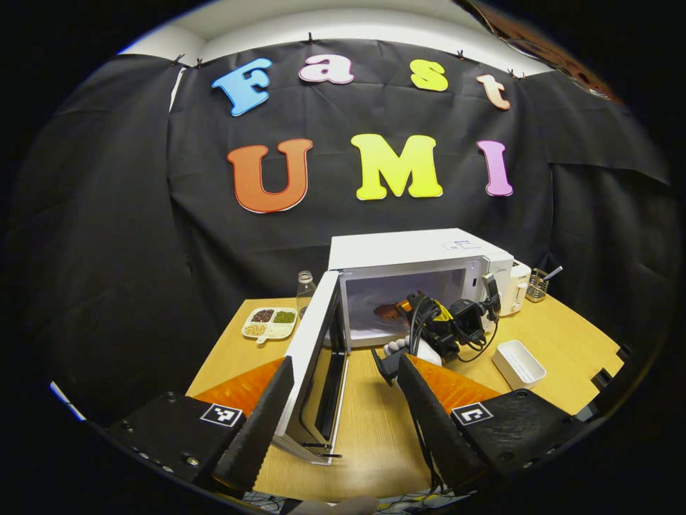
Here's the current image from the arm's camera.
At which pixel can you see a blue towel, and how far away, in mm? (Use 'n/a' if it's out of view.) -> n/a
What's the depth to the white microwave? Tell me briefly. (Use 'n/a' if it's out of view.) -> I'd say 445 millimeters.
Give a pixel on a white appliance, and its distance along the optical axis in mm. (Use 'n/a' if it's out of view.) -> column 518, row 286, 472 millimeters
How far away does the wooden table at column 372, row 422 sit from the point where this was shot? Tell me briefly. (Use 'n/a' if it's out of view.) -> The depth is 285 millimeters.
